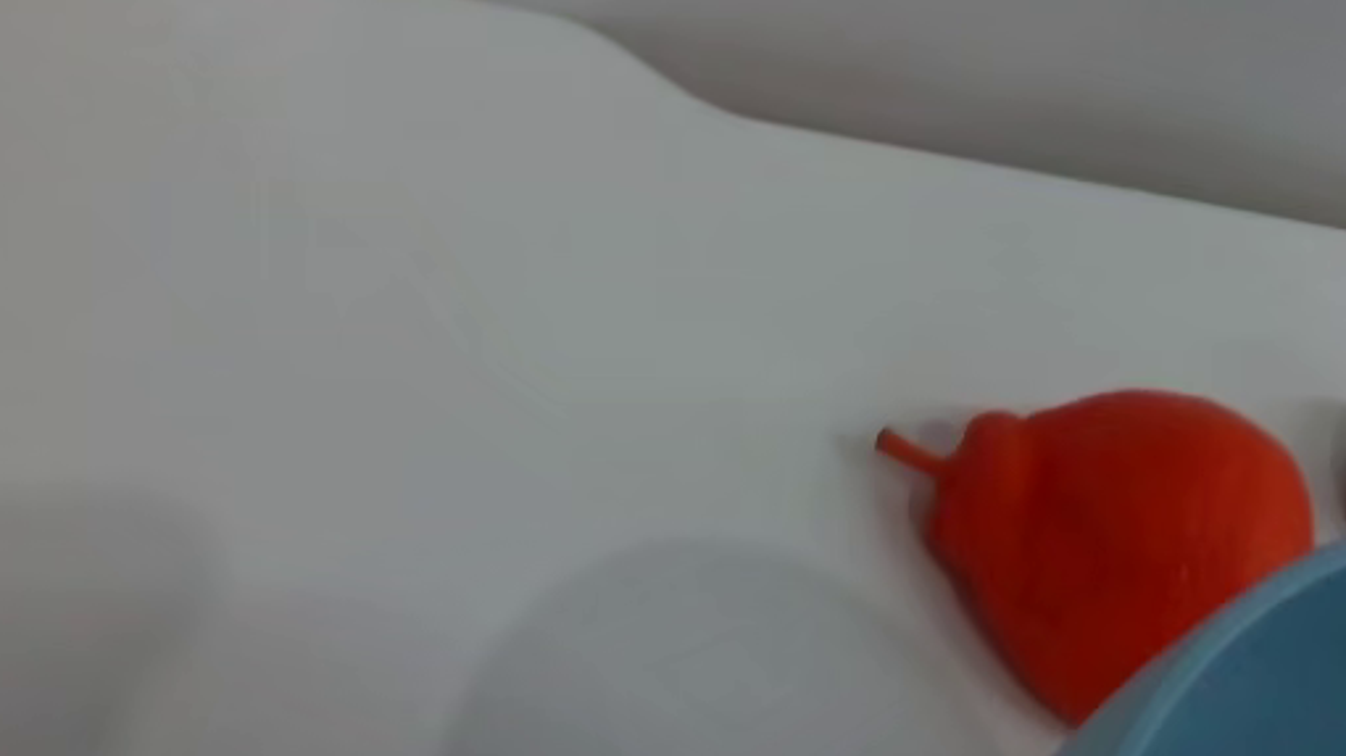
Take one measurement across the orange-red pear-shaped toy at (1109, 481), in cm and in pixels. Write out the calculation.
Physical size: about 7.4 cm
Edge pixels: (962, 592), (1212, 404)
Size in the image = sqrt((1212 - 962)^2 + (592 - 404)^2) = 313 px
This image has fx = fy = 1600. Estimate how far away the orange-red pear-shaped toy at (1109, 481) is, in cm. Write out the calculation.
Distance from the camera = focal length * physical size / size in the image = 1600 * 7.4 / 313 = 37.8 cm
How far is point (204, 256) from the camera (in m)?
0.356
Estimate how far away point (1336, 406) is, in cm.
49.9
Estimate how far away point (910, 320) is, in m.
0.441
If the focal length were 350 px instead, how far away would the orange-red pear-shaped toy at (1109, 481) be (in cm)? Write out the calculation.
Distance from the camera = focal length * physical size / size in the image = 350 * 7.4 / 313 = 8.3 cm
